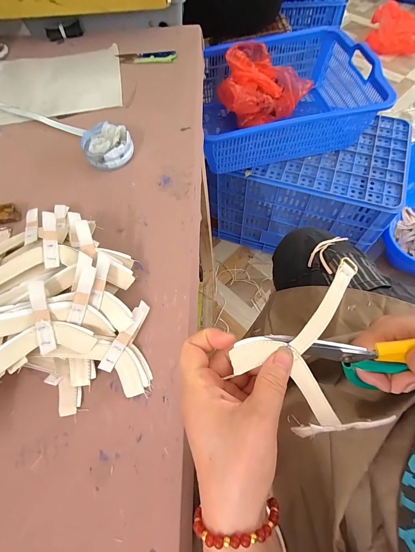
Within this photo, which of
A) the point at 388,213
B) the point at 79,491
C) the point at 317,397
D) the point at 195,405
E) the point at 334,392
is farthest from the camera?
the point at 388,213

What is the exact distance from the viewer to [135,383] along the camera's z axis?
28.5 cm

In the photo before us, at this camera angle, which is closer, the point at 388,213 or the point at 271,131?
the point at 271,131

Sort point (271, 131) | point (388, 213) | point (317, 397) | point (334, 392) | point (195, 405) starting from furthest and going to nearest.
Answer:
1. point (388, 213)
2. point (271, 131)
3. point (334, 392)
4. point (317, 397)
5. point (195, 405)

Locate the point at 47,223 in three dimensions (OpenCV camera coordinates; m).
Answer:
(-0.170, -0.056, 0.300)

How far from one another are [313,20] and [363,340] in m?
1.710

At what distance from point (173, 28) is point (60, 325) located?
0.654 meters

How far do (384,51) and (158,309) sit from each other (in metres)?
2.176

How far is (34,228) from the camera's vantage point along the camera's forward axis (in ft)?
1.090

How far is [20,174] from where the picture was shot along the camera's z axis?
16.95 inches

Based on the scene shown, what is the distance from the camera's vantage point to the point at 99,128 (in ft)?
1.376

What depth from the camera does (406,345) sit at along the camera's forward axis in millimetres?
219

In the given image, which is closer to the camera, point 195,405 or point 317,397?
point 195,405

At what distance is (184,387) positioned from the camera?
0.202 m

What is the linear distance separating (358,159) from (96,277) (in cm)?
88.9

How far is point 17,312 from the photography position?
0.843ft

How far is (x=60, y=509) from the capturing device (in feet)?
0.802

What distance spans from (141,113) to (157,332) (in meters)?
0.382

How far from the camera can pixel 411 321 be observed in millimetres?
257

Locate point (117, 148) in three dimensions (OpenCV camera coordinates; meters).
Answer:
(-0.125, -0.177, 0.392)

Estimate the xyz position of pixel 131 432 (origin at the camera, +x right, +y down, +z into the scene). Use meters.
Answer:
(-0.072, 0.150, 0.269)

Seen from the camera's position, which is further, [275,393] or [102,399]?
[102,399]

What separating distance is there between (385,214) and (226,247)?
565 millimetres
